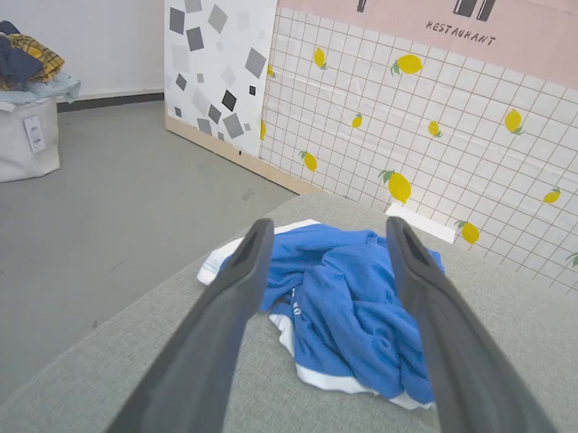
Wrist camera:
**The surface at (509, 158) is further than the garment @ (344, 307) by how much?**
approx. 49.8 centimeters

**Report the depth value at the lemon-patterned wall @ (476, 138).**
approx. 75.2 centimeters

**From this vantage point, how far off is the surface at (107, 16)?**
approx. 137.3 centimeters

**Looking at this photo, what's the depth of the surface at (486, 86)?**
approx. 69.2 centimeters

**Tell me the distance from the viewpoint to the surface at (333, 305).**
approx. 23.1 centimeters

